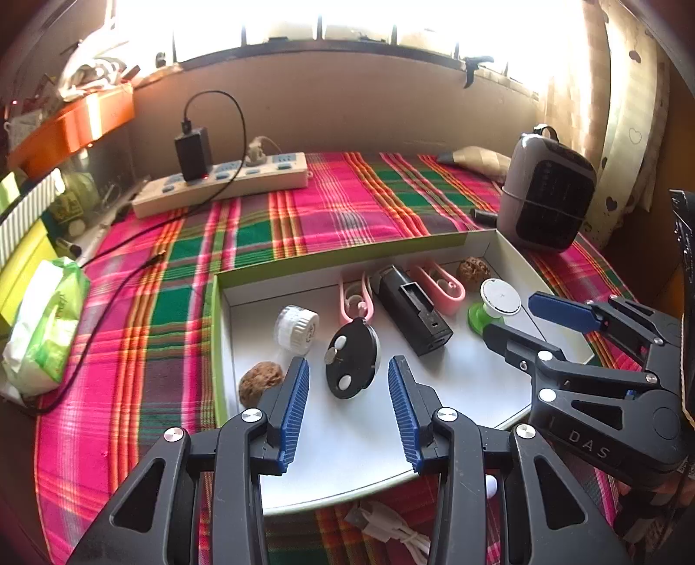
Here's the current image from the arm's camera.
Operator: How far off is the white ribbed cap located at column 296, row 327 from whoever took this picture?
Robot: approx. 149 mm
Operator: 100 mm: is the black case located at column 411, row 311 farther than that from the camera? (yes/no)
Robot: yes
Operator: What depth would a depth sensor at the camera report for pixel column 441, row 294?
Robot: approx. 184 mm
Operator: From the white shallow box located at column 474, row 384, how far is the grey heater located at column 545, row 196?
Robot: approx. 208 mm
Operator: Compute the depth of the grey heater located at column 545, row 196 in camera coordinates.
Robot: approx. 207 mm
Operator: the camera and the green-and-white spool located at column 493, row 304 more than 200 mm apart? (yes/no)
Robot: no
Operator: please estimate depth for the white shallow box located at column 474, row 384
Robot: approx. 156 mm
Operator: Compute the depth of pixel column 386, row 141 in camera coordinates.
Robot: approx. 477 mm
